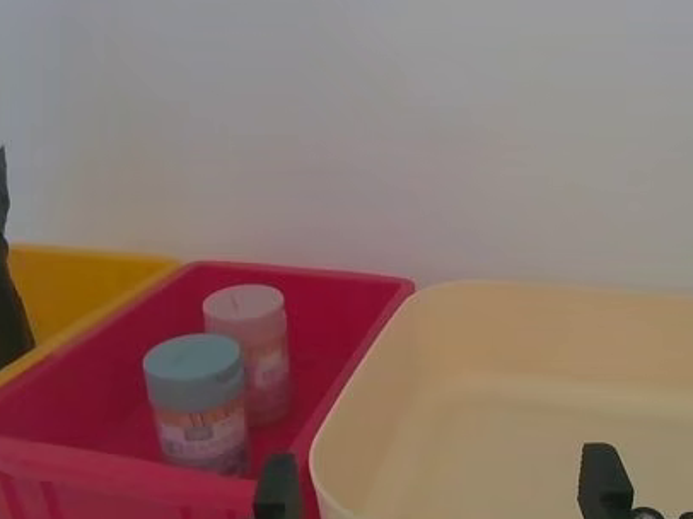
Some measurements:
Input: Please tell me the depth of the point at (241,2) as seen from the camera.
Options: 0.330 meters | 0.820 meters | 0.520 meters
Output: 0.520 meters
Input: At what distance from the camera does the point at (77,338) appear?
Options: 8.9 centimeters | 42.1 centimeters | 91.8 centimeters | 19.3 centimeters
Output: 42.1 centimeters
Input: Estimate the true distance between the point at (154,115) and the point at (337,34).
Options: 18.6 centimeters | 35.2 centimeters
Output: 18.6 centimeters
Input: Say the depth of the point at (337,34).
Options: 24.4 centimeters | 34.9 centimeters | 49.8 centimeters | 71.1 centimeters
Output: 49.8 centimeters
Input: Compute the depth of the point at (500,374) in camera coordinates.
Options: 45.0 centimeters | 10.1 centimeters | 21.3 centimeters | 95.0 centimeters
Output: 45.0 centimeters
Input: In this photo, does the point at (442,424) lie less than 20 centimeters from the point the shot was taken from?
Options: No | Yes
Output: No
